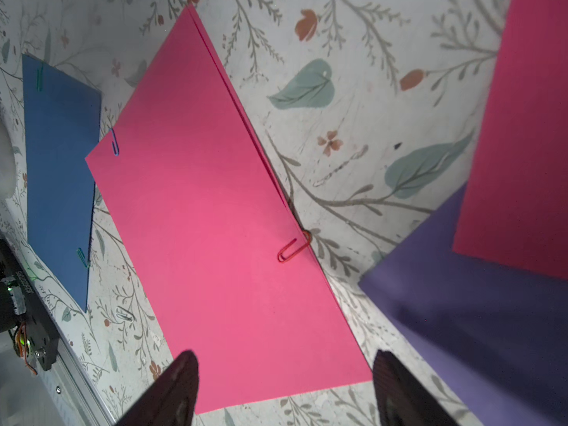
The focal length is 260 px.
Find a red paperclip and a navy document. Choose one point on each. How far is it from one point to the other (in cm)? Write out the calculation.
Red paperclip: pixel (293, 250), depth ≈ 13.4 cm
Navy document: pixel (60, 170), depth ≈ 25.8 cm
Gap across the image ≈ 23.6 cm
Depth gap = 25.8 - 13.4 = 12.4 cm
Straight-line distance = √(gap across the image² + depth gap²) = √(23.6² + 12.4²) = 26.7 cm
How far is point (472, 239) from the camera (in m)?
0.094
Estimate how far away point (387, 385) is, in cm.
8.4
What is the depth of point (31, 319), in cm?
34.1
